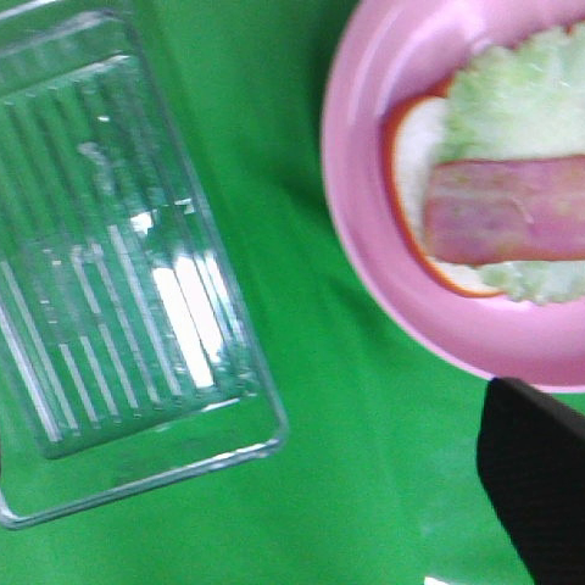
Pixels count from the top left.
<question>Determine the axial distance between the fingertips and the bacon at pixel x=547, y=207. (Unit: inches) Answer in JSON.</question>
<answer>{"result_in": 5.7}</answer>
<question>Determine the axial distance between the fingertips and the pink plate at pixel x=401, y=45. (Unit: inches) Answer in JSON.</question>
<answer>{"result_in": 7.2}</answer>
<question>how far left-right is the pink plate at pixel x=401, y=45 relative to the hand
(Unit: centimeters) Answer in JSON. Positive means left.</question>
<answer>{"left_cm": -7.5}</answer>
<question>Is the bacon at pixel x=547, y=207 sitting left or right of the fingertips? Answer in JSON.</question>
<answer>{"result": "right"}</answer>
